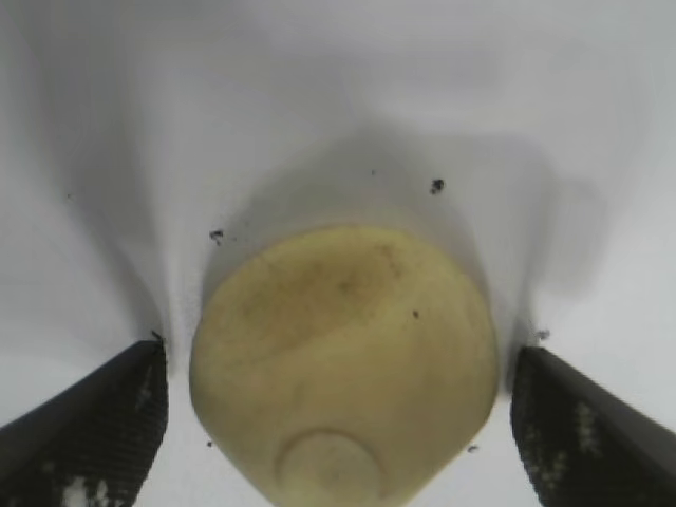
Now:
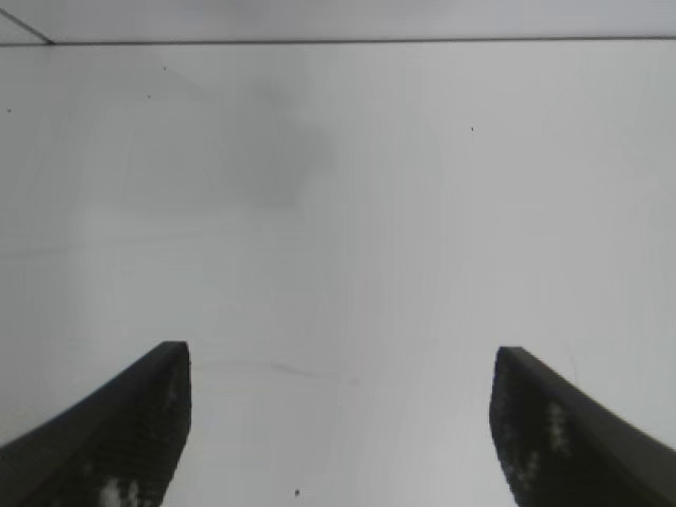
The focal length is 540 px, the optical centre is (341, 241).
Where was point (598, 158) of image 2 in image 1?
out of view
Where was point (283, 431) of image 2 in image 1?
[437, 14]
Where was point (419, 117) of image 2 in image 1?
out of view
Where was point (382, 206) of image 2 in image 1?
out of view
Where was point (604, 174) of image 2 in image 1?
out of view
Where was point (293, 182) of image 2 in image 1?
out of view
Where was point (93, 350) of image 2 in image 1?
out of view
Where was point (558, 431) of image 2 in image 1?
on the gripper
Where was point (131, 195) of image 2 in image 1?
out of view
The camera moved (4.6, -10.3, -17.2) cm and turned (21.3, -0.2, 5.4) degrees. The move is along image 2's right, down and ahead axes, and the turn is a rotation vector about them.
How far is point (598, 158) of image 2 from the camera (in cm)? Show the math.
Match in image 1: out of view, so can't triangulate
Estimated depth: about 29.1 cm
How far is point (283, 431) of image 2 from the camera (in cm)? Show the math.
Match in image 1: (437, 14)
Lens distortion: small
Corrected for the turn = (437, 14) rotated by (-21.3, 0.2, -5.4) degrees = (420, 219)
Shift in y = 219 - 431 = -212 px
Pixels from centre = 219 - 241 = -22 px
Depth = (focal length * move down - pixels from centre * move ahead) / shift = (540 * (-10.3) - (-22) * (-17.2)) / (-212) = (-5562 - 378.4) / (-212) = -5940.4 / (-212) = 28.0 cm
